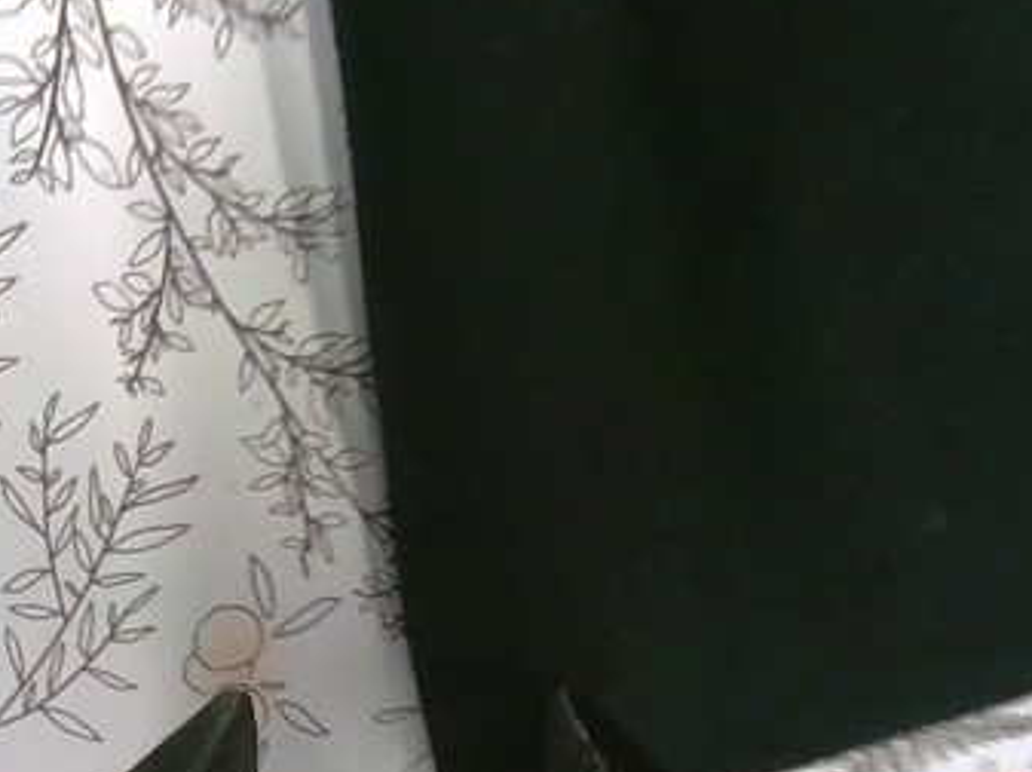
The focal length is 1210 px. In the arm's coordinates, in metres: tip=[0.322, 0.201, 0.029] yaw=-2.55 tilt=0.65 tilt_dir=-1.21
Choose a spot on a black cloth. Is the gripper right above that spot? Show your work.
Black cloth: pixel (874, 197)
Where the gripper would land: (377, 670)
Offset right in the picture ≈ 0.062 m
Offset up in the picture ≈ 0.063 m
Picture right, in the arm's axes = (cos(yaw), sin(yaw)) = (cos(-2.55), sin(-2.55)) = (-0.830, -0.558)
Picture up, in the arm's axes = (-sin(yaw), cos(yaw)) = (0.558, -0.830)
Move = offset right × picture right + offset up × picture up = 0.062 × (-0.830, -0.558) + 0.063 × (0.558, -0.830) = (-0.016, -0.087) m
Goal = tip + move = (0.322, 0.201) + (-0.016, -0.087) = (0.306, 0.114) m
Distance to move = √((-0.016)² + (-0.087)²) = 0.088 m
Lined up (within 0.02 m)? 0.088 ≥ 0.02, so no
